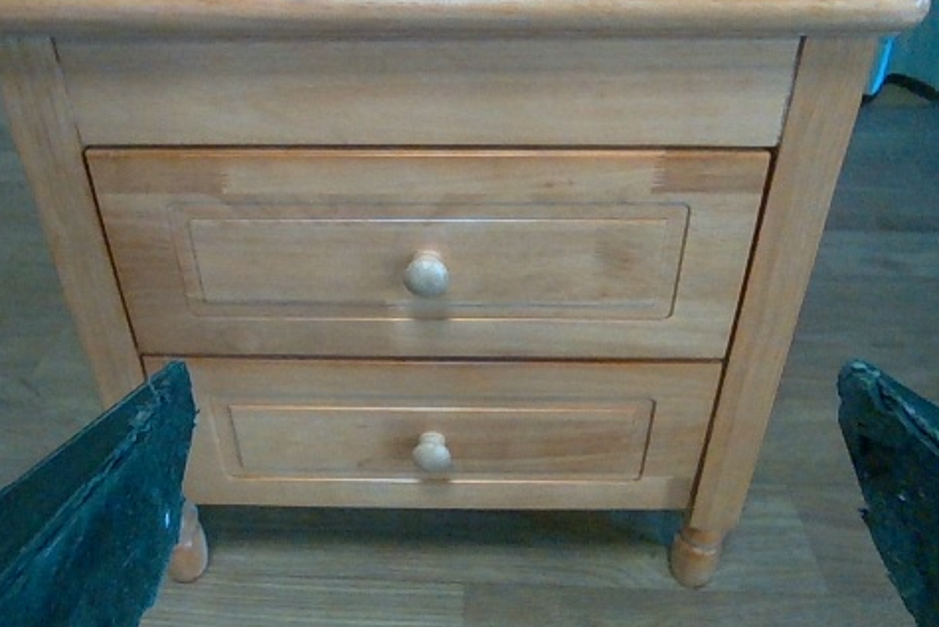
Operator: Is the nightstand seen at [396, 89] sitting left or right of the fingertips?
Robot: left
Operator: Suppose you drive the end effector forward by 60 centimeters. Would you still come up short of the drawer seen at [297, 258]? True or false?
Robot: false
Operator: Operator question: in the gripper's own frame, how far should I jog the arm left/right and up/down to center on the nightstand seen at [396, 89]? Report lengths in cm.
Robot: left by 3.1 centimeters, down by 8.2 centimeters
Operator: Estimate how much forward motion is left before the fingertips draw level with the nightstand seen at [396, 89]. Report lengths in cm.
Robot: 30.5 centimeters
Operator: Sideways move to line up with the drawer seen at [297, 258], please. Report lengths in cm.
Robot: left by 9.1 centimeters
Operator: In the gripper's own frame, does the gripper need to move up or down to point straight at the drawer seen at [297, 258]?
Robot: down
